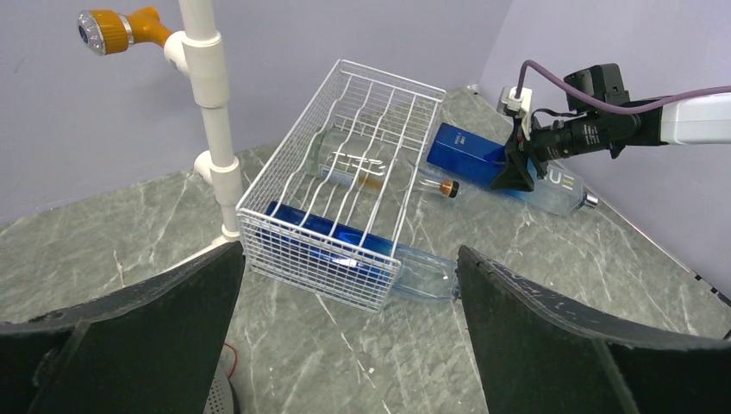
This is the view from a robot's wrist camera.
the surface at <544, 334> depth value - 7.9cm
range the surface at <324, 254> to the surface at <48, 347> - 39.2cm
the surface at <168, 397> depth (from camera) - 9.2cm
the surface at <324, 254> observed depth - 44.7cm
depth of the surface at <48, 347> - 5.7cm
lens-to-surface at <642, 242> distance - 69.4cm
